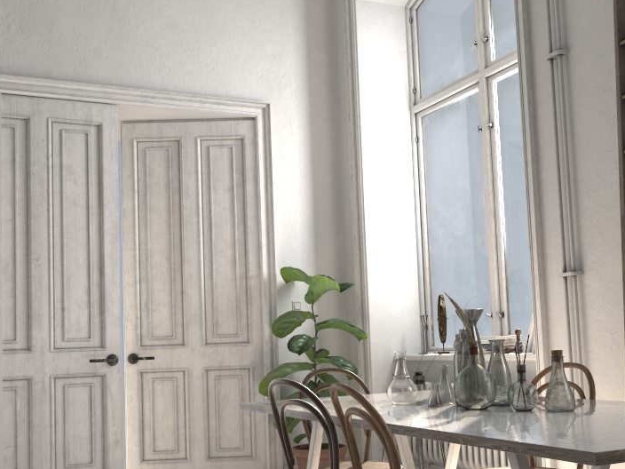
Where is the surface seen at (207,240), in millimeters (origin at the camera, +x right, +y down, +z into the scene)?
(-809, 45, 6040)

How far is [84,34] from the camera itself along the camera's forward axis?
5662mm

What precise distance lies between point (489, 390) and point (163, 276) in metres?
3.62

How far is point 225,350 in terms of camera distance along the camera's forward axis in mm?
5911

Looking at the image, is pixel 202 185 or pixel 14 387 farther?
pixel 202 185

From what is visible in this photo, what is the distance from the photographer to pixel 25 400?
5154 millimetres

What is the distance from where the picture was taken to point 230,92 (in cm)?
610

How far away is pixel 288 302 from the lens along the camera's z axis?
19.9 feet

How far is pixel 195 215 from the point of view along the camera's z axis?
238 inches

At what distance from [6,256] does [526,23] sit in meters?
3.57

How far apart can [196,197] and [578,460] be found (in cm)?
461

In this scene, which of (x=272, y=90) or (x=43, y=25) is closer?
(x=43, y=25)

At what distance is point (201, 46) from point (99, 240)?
1.68 meters

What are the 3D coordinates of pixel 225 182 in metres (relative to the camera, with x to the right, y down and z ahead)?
(-0.68, -0.40, 6.11)

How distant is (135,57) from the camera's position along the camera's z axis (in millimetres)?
5805

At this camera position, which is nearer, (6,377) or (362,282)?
(6,377)

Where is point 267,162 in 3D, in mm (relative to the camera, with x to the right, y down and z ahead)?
(-348, -551, 6129)

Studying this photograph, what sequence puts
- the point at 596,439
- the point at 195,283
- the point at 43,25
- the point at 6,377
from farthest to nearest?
the point at 195,283 → the point at 43,25 → the point at 6,377 → the point at 596,439

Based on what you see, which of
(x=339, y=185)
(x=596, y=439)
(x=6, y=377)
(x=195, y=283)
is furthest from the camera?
(x=339, y=185)

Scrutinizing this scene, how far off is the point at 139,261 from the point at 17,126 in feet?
4.32

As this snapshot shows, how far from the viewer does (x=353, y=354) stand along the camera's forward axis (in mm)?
6131

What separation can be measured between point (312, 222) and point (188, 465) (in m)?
2.10

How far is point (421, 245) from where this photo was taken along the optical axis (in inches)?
244
